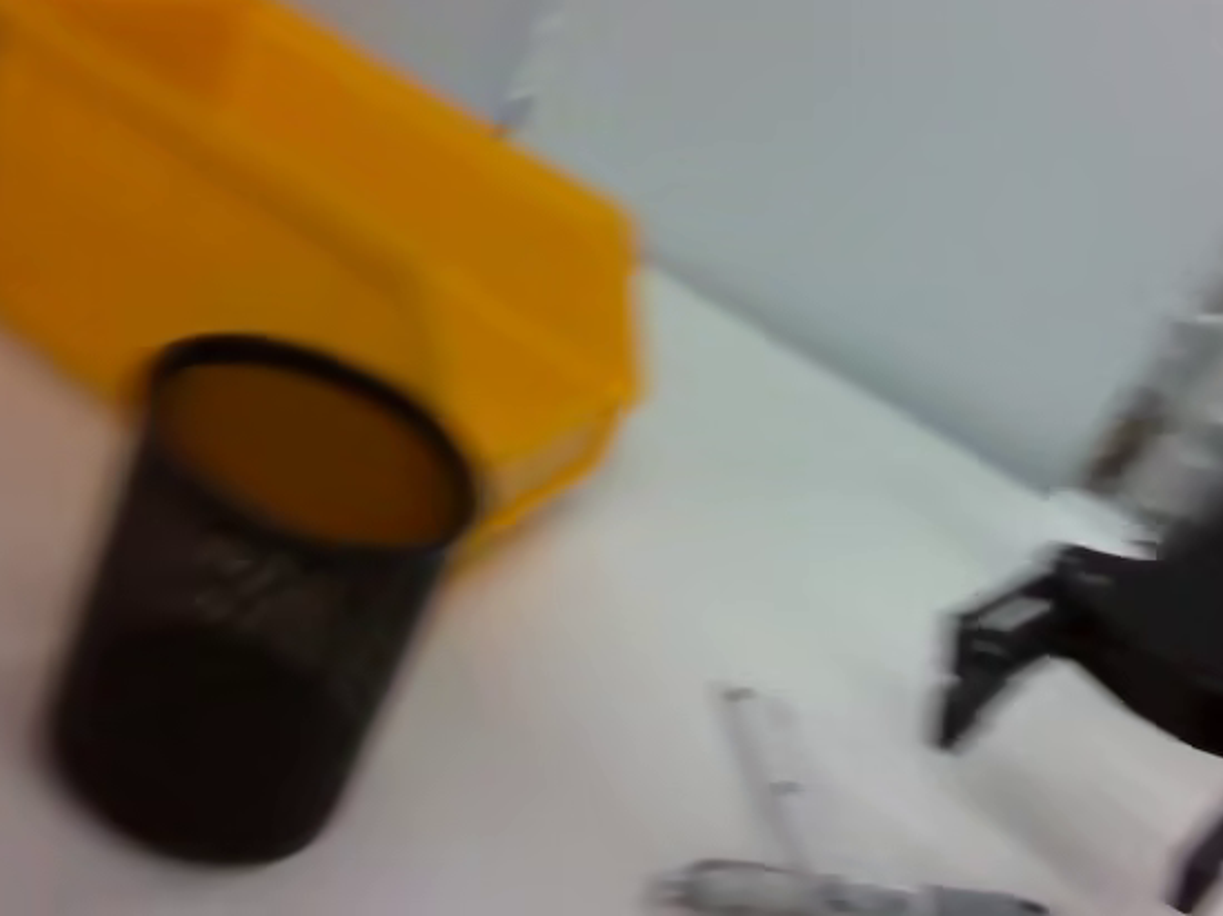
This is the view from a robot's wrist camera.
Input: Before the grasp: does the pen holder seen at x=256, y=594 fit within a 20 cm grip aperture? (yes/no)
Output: Yes.
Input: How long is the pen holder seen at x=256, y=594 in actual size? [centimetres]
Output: 12.6 cm.
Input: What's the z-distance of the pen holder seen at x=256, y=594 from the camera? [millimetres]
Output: 293 mm.
